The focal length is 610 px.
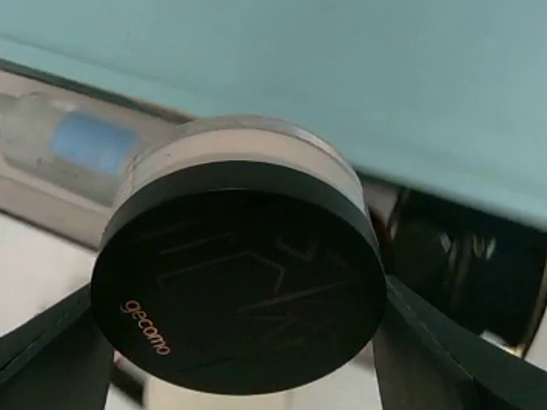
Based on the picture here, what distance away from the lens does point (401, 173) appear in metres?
0.19

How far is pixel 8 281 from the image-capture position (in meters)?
0.43

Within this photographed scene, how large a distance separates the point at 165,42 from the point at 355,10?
0.231 feet

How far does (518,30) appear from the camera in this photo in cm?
18.8

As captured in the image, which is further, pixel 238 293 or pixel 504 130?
pixel 504 130

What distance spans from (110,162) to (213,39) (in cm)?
7.9

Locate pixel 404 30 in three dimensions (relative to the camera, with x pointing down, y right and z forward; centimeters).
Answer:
(-5.7, 4.3, 19.9)

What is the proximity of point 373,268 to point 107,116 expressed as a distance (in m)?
0.20

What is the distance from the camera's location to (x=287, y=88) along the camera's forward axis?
210mm

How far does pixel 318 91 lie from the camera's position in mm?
206

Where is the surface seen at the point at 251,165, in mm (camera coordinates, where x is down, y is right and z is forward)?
(-7, -4, 115)

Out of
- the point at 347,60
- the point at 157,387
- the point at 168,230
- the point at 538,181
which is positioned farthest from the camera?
the point at 157,387

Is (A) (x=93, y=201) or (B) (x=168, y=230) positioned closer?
(B) (x=168, y=230)

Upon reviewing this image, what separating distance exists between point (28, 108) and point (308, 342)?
0.704 feet

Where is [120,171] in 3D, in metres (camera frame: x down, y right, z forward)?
(-0.014, -0.066, 0.263)

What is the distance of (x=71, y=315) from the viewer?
0.12 meters

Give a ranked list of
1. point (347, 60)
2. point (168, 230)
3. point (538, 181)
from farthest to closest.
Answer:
point (347, 60), point (538, 181), point (168, 230)

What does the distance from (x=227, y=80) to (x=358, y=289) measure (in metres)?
0.12

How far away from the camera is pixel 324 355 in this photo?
132 mm

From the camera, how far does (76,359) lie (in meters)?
0.11

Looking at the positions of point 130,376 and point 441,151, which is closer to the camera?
point 441,151

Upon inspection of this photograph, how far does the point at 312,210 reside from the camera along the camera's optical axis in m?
0.11

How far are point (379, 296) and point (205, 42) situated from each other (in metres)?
0.13
